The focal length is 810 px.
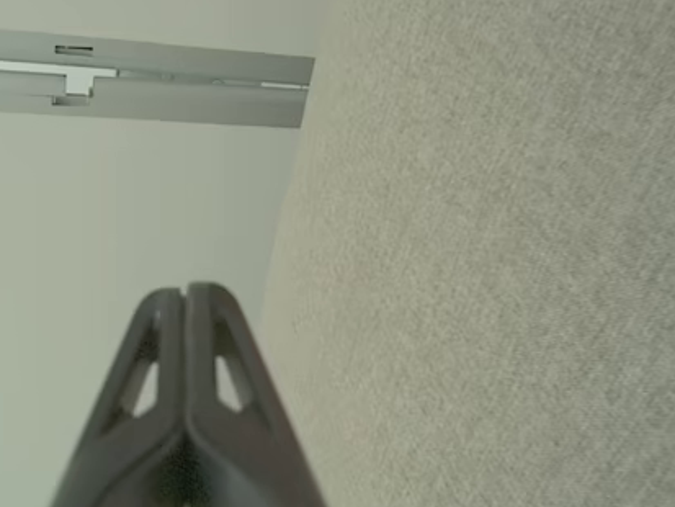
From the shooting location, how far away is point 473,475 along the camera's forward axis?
25.0 cm

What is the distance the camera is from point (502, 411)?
23.9cm

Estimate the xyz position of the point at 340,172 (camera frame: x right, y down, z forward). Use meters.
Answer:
(0.001, -0.036, 0.371)

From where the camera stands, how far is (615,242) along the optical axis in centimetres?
20.2

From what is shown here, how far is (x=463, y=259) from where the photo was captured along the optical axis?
26.2 centimetres

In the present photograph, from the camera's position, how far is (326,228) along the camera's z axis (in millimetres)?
385

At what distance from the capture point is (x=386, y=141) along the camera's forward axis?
0.32 meters

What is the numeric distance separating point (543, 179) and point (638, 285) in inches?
1.70

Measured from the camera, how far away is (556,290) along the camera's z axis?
220mm

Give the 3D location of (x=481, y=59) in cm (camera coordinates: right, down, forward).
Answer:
(4.2, -5.9, 25.9)

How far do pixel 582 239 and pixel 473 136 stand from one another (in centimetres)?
6.1

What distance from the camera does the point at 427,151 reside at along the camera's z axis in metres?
0.29

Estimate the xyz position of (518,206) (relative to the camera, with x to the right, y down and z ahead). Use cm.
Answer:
(4.8, -1.3, 23.7)

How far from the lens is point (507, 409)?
0.24 meters

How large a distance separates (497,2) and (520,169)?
5.3 centimetres
